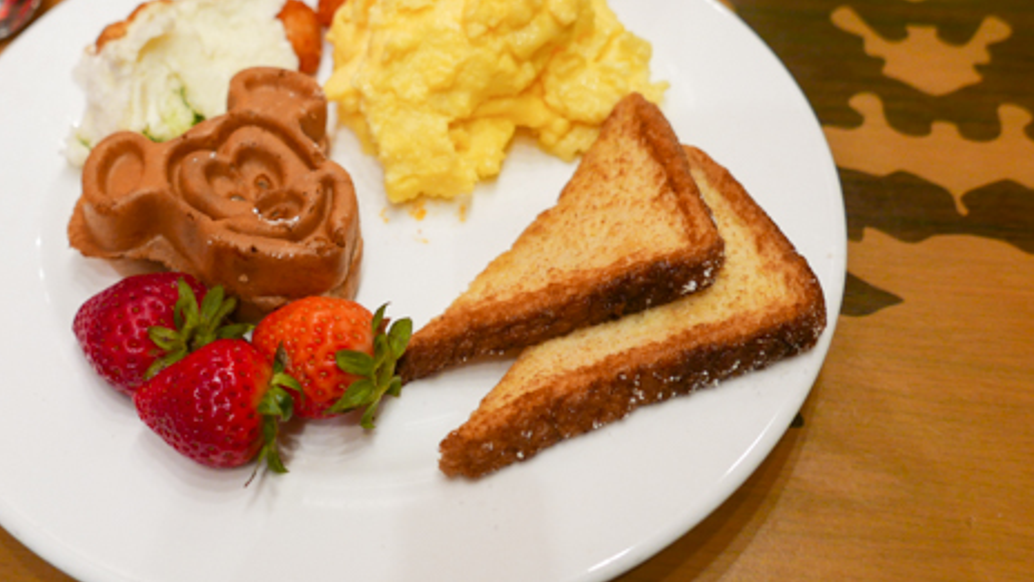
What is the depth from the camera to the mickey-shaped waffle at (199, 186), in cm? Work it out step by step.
Edges: (68, 222), (358, 220)
Actual size parallel to the image plane ≈ 8.0 cm
Size in pixels = √((358 − 68)² + (222 − 220)²) = 290 px
Focal length ≈ 1070 px
Distance from the camera = focal length × actual size / size in pixels = 1070 × 8.0 / 290 = 29.5 cm
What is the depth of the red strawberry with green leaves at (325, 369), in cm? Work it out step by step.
Edges: (251, 338), (409, 338)
Actual size parallel to the image plane ≈ 3.8 cm
Size in pixels = 409 − 251 = 158 px
Distance from the camera = focal length × actual size / size in pixels = 1070 × 3.8 / 158 = 25.7 cm
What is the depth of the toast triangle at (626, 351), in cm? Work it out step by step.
Edges: (711, 156), (446, 476)
Actual size parallel to the image plane ≈ 9.9 cm
Size in pixels = √((711 − 446)² + (476 − 156)²) = 415 px
Distance from the camera = focal length × actual size / size in pixels = 1070 × 9.9 / 415 = 25.5 cm
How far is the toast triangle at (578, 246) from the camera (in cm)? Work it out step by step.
Edges: (650, 101), (402, 379)
Actual size parallel to the image plane ≈ 9.7 cm
Size in pixels = √((650 − 402)² + (379 − 101)²) = 373 px
Distance from the camera = focal length × actual size / size in pixels = 1070 × 9.7 / 373 = 27.8 cm
